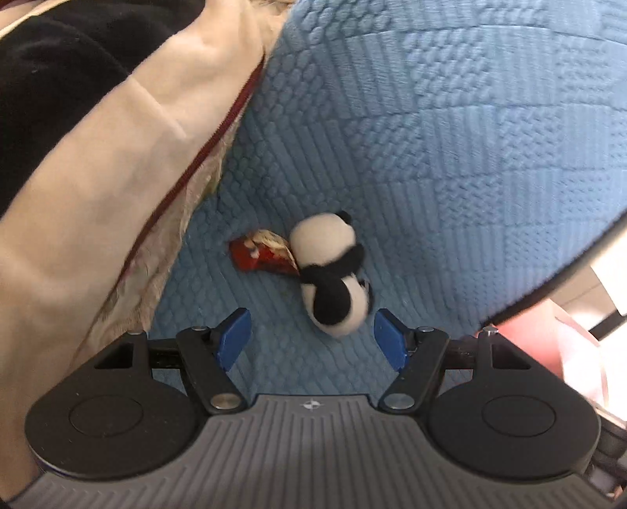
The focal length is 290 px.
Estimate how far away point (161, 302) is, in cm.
19.9
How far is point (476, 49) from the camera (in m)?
0.145
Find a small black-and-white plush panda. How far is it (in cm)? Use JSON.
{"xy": [333, 274], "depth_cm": 22.4}
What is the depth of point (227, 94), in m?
0.160
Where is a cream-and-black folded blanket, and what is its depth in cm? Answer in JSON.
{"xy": [98, 157], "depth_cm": 8.7}
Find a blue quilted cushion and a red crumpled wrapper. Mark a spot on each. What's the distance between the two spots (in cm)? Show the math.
Blue quilted cushion: pixel (470, 157), depth: about 20.5 cm
Red crumpled wrapper: pixel (261, 255), depth: about 23.7 cm
Offset across the image: about 18.7 cm
Depth offset = 23.7 - 20.5 = 3.2 cm
Straight-line distance = sqrt(offset across the image^2 + depth offset^2) = sqrt(18.7^2 + 3.2^2) = 19.0 cm
